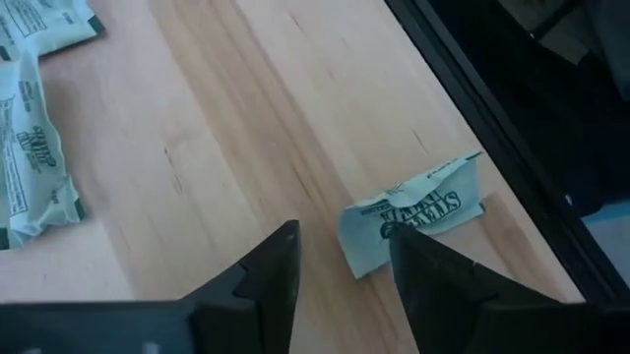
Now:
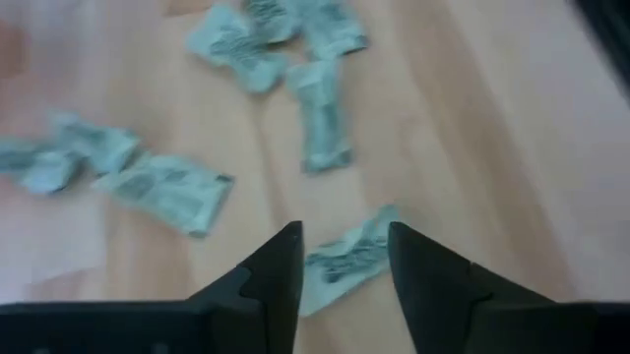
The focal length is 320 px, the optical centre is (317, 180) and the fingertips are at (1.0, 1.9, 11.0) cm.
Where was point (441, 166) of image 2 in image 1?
[229, 189]
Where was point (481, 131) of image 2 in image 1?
[281, 136]
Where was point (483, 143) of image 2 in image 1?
[283, 147]
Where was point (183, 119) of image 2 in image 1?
out of view
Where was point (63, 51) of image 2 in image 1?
out of view
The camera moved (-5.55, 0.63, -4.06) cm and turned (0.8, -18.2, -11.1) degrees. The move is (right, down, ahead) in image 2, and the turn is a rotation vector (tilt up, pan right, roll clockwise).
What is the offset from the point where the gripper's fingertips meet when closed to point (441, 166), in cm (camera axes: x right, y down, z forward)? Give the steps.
In image 1: (229, 189)
Lens distortion: small
Corrected for the turn = (229, 189) rotated by (-0.8, 18.2, 11.1) degrees = (332, 186)
Parallax in x = 332 − 441 = -109 px
Pixels from centre = 332 − 317 = 15 px
Depth = (focal length × move right − pixels from centre × move ahead) ÷ parallax = (320 × (-5.55) − 15 × (-4.06)) ÷ (-109) = (-1776 − (-60.9)) ÷ (-109) = -1715.1 ÷ (-109) = 15.7 cm
Right of the camera = (x − centre x) × depth ÷ focal length = (441 − 317) × 15.7 ÷ 320 = 6.1 cm
Down from the camera = (y − centre y) × depth ÷ focal length = (166 − 180) × 15.7 ÷ 320 = -0.7 cm
Offset = (right, down, depth) − fingertips = (6.1, -0.7, 15.7) − (1.0, 1.9, 11.0) = (5.1, -2.6, 4.7) cm
Between the fingers? no
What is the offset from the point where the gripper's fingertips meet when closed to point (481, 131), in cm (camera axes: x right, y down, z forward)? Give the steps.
In image 1: (281, 136)
Lens distortion: small
Corrected for the turn = (281, 136) rotated by (-0.8, 18.2, 11.1) degrees = (392, 144)
Parallax in x = 392 − 481 = -89 px
Pixels from centre = 392 − 317 = 75 px
Depth = (focal length × move right − pixels from centre × move ahead) ÷ parallax = (320 × (-5.55) − 75 × (-4.06)) ÷ (-89) = (-1776 − (-304.5)) ÷ (-89) = -1471.5 ÷ (-89) = 16.5 cm
Right of the camera = (x − centre x) × depth ÷ focal length = (481 − 317) × 16.5 ÷ 320 = 8.5 cm
Down from the camera = (y − centre y) × depth ÷ focal length = (131 − 180) × 16.5 ÷ 320 = -2.5 cm
Offset = (right, down, depth) − fingertips = (8.5, -2.5, 16.5) − (1.0, 1.9, 11.0) = (7.5, -4.4, 5.5) cm
Between the fingers? no
